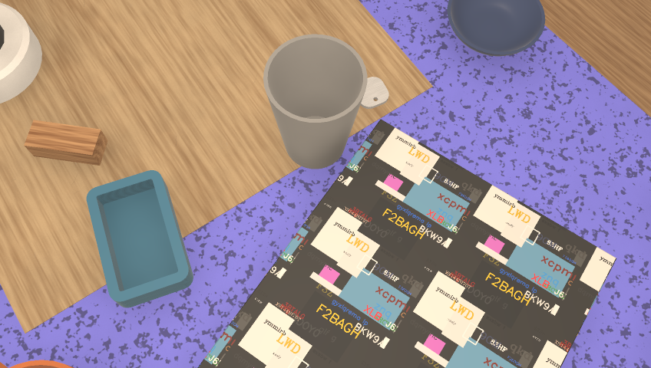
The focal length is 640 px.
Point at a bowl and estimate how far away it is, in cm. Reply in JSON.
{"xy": [497, 24], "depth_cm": 58.8}
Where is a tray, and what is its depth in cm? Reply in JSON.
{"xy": [139, 239], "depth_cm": 50.1}
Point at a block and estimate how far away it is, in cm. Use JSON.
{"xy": [66, 142], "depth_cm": 51.4}
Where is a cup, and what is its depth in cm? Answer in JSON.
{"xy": [315, 93], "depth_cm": 51.9}
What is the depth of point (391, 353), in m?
0.42
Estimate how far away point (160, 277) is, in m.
0.49
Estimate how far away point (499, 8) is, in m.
0.59
